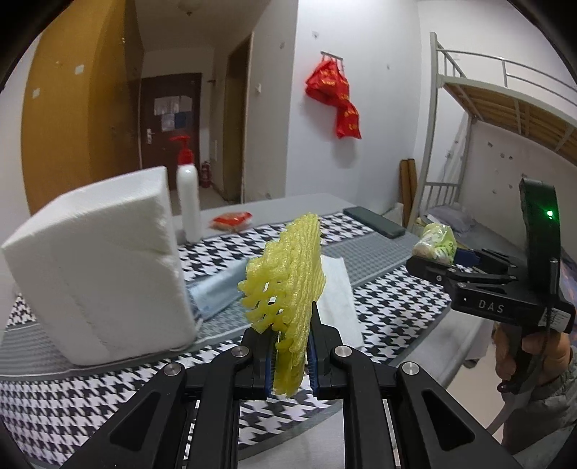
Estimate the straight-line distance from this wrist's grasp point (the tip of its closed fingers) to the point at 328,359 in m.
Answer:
0.056

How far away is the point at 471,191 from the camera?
5.161ft

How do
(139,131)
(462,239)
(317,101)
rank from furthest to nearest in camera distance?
(139,131)
(317,101)
(462,239)

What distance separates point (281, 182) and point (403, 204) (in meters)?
1.414

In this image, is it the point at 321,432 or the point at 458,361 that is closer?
the point at 321,432

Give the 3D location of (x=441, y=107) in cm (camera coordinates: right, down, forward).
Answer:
(157.0, -148.4, 152.6)

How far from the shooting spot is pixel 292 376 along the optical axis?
91 mm

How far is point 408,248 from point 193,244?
44.0cm

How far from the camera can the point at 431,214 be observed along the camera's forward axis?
1371mm

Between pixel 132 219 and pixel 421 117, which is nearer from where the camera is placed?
pixel 132 219

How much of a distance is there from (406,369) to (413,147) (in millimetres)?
2620

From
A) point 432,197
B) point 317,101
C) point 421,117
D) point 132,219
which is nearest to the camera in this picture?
point 132,219

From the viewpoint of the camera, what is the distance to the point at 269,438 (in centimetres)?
13.4

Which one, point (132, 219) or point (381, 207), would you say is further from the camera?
point (381, 207)

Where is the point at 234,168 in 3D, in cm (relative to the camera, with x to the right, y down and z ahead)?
(-70.9, -106.3, 266.2)

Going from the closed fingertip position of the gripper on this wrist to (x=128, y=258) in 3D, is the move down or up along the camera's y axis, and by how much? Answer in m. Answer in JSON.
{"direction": "up", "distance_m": 0.030}

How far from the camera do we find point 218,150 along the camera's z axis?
9.075 feet

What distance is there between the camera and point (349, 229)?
19.30 inches

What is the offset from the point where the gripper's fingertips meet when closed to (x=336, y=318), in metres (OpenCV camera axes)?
(0.050, 0.037, 0.097)

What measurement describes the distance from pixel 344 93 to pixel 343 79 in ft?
0.433

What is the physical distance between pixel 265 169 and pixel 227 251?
57.58 inches

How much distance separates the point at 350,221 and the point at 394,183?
192.5cm

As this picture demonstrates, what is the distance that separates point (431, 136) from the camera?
1.035m

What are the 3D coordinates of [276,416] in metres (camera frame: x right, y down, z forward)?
(-0.012, 0.143, 0.153)

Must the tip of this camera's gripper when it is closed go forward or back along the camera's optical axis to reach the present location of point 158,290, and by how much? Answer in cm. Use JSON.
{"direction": "forward", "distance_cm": 3.1}

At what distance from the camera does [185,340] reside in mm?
202

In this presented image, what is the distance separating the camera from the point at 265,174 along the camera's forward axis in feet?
5.540
